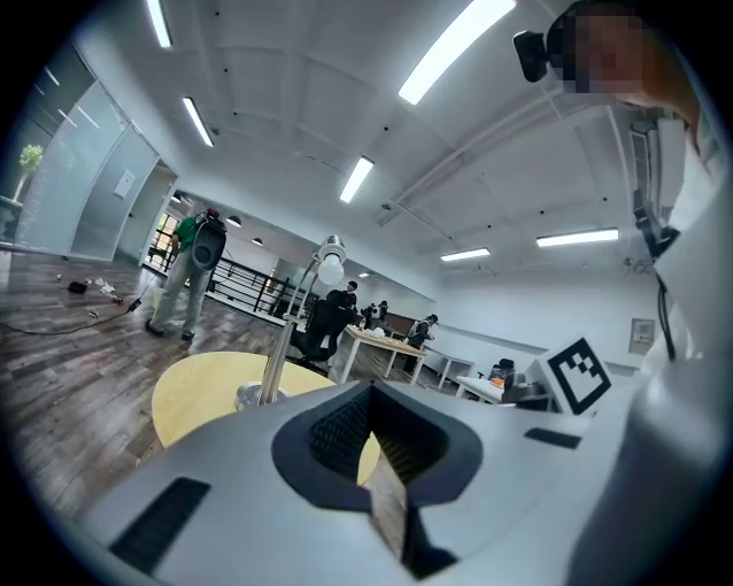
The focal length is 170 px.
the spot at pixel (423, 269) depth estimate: 5.14 m
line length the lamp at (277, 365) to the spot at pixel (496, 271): 5.16 m
